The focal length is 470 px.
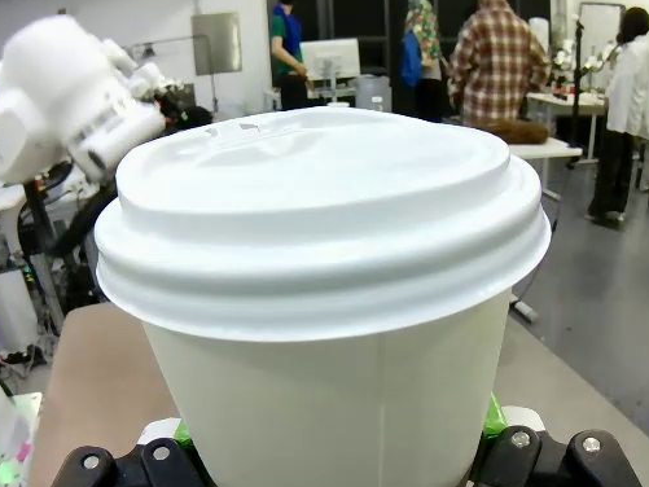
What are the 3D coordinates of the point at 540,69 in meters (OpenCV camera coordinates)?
(1.229, -0.991, 2.362)

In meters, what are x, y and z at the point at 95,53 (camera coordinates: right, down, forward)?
(-0.216, -0.181, 0.386)

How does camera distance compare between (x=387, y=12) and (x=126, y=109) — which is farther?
(x=387, y=12)

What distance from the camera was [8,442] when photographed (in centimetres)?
63.4

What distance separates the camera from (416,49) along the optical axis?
4279 millimetres

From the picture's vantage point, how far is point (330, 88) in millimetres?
5061

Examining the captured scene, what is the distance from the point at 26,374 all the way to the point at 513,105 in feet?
9.851

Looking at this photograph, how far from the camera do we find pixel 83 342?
0.729 metres

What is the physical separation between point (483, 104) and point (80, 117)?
7.490 ft

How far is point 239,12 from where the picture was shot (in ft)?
18.708

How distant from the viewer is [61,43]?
0.361m

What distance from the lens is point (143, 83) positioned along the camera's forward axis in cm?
195.4

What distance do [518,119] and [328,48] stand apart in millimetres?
3178

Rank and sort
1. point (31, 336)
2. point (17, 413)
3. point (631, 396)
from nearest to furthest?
point (17, 413) → point (631, 396) → point (31, 336)

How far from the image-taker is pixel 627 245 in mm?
2979

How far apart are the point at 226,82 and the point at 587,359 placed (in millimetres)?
5522

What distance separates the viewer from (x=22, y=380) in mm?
2078

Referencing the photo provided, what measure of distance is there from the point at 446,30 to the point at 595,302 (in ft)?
17.579

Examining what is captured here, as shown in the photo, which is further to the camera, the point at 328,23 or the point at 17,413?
the point at 328,23

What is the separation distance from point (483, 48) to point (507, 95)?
0.278 m

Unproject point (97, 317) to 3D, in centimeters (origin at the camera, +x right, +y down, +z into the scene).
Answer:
(-41.9, 13.7, 79.7)

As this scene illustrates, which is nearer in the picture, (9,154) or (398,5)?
(9,154)

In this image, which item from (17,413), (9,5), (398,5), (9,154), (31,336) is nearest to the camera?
(9,154)
